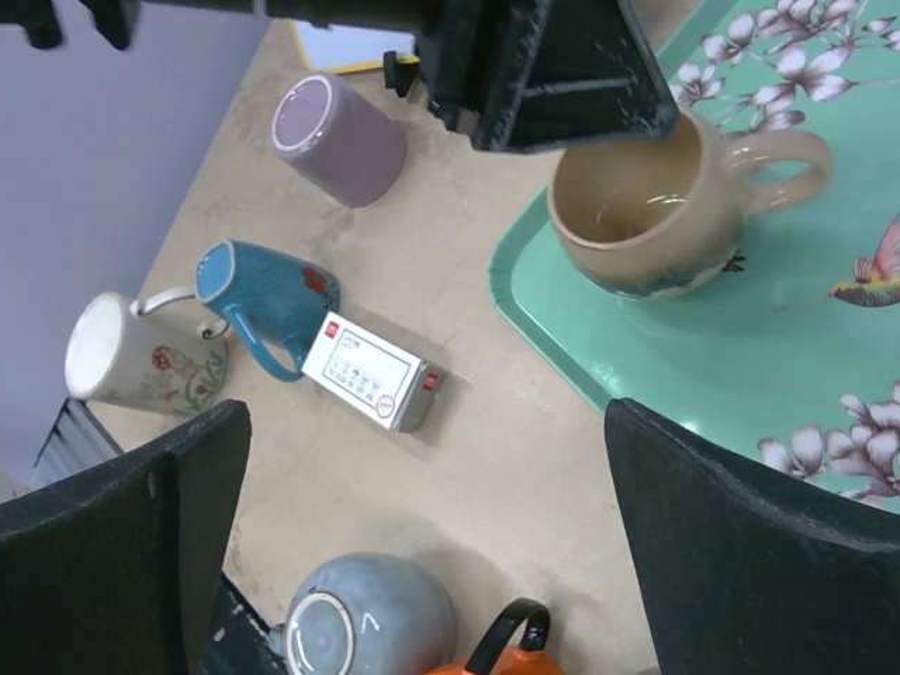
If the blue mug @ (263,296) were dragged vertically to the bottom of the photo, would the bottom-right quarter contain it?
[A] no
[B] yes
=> A
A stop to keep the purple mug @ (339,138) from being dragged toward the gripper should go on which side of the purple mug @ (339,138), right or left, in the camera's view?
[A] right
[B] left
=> A
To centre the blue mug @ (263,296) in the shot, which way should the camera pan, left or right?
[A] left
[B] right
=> A
